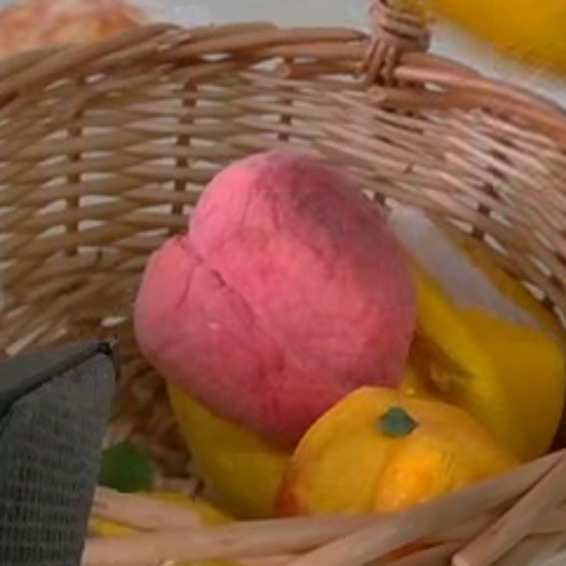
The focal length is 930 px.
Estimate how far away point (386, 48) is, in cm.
26.0
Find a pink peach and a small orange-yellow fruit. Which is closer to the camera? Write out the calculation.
Pink peach: at (278, 313), depth ~ 20.0 cm
Small orange-yellow fruit: at (379, 449), depth ~ 16.3 cm
Compare the depths: 16.3 < 20.0
Closer to the camera: small orange-yellow fruit
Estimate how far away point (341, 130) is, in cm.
28.3
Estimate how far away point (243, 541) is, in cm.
12.6
